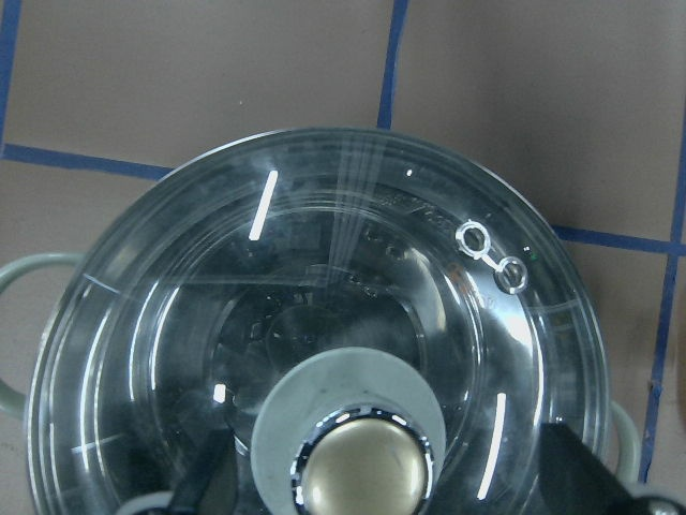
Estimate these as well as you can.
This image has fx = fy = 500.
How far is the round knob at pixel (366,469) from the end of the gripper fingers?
0.6 inches

